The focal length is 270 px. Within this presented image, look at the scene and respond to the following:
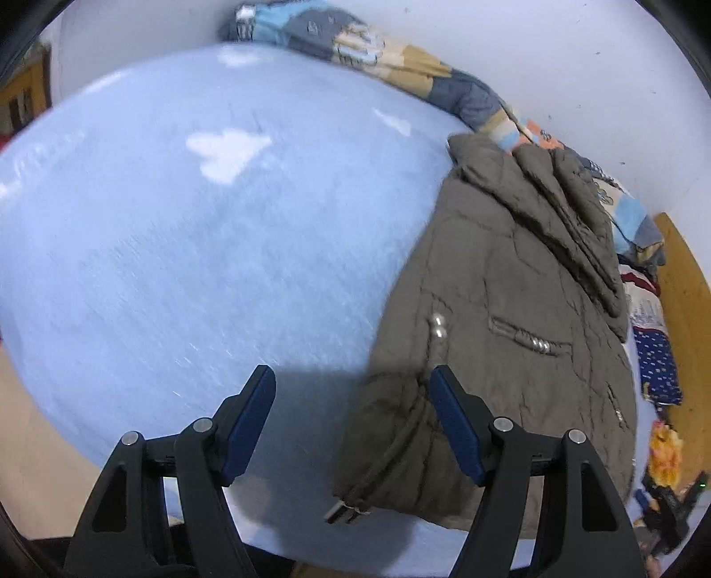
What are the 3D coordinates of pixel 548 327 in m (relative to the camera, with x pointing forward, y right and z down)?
(0.223, 0.193, 0.029)

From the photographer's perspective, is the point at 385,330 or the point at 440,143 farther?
the point at 440,143

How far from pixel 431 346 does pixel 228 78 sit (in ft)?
1.600

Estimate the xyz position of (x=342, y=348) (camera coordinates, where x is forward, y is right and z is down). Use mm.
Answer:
(167, -7, 31)

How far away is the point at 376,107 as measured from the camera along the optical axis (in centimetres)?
40.3

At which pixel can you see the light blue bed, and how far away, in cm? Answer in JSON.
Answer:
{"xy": [200, 249], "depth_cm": 16.4}

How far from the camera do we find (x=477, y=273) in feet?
0.687

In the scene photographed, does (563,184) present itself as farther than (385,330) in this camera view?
Yes

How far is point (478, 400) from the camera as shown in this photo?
84 mm

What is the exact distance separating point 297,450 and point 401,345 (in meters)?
0.083

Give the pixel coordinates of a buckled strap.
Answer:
[343, 511]

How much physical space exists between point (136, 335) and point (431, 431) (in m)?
0.178

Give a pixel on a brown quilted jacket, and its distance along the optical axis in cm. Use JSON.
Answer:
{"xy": [511, 320], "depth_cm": 20.4}

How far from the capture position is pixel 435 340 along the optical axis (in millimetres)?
158

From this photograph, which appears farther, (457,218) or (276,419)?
(457,218)

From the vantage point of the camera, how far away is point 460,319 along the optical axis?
0.179 meters

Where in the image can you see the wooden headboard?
[685, 320]

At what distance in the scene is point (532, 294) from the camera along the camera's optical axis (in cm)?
23.4

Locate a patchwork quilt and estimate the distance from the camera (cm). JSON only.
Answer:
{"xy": [400, 76], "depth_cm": 50.6}

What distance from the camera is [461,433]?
0.075 m

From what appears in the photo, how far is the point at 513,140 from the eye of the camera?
530 mm

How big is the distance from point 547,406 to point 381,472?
16.7 centimetres
